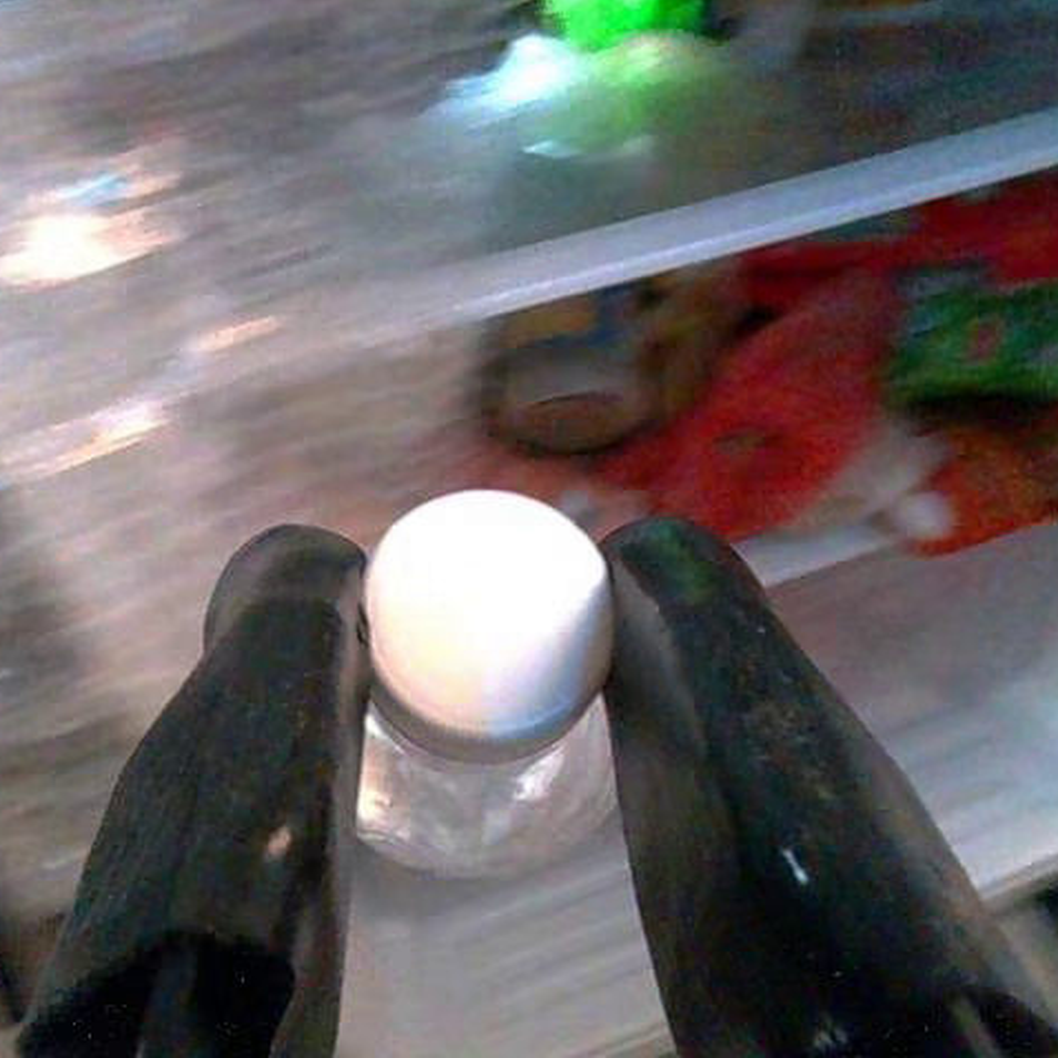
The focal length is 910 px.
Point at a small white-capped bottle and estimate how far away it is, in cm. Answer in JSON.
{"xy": [486, 764], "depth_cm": 9.2}
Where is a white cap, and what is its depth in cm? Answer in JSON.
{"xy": [486, 586], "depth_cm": 8.9}
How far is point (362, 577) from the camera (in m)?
0.093
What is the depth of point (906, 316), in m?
0.459
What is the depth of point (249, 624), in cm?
7.7
